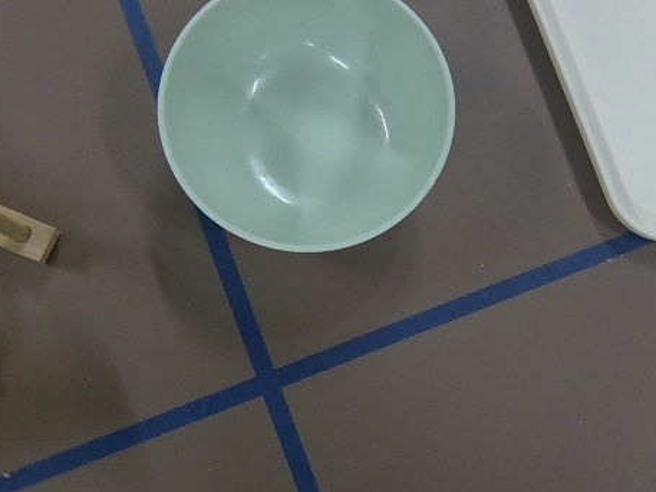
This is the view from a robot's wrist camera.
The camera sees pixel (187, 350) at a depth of 34 cm.
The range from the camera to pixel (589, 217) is 35 cm.
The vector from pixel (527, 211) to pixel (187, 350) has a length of 19 cm.
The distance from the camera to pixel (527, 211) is 35 cm.
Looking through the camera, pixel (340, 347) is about 34 cm away.
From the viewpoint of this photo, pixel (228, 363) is 34 cm away.
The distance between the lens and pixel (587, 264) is 35 cm.
